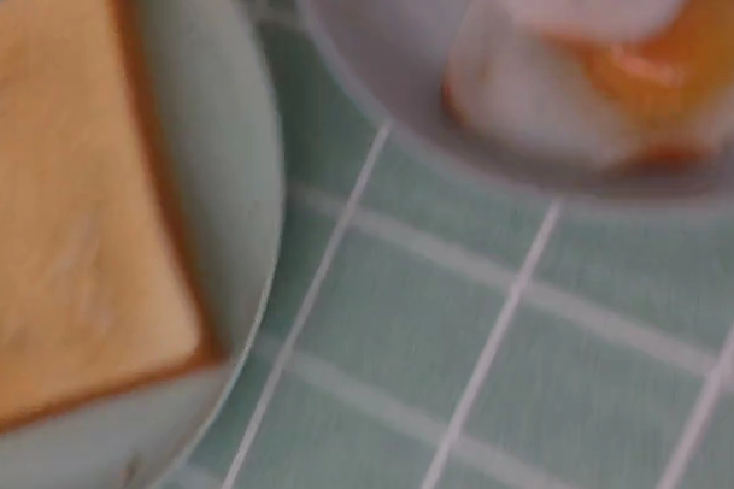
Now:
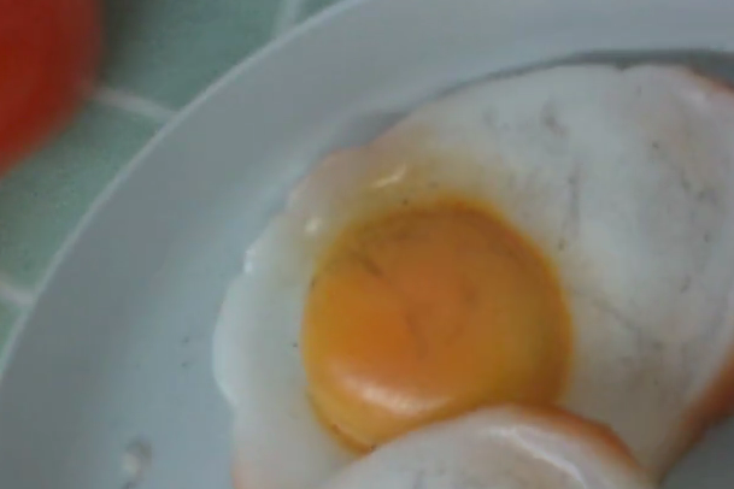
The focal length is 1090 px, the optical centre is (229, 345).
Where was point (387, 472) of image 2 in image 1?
out of view
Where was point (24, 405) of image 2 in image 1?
out of view
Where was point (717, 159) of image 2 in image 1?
out of view
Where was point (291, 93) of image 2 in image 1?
out of view
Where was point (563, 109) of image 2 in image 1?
out of view
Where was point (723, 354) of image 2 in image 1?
out of view
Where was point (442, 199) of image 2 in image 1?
out of view
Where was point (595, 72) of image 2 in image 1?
out of view
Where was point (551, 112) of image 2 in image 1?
out of view
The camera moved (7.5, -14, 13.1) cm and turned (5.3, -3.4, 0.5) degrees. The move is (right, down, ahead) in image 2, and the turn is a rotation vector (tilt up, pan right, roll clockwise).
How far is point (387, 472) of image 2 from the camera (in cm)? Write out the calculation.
Same point in image 1: out of view, so can't triangulate
Depth: about 13.4 cm
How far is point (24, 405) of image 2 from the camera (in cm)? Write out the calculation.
Same point in image 1: out of view, so can't triangulate
Depth: about 18.0 cm
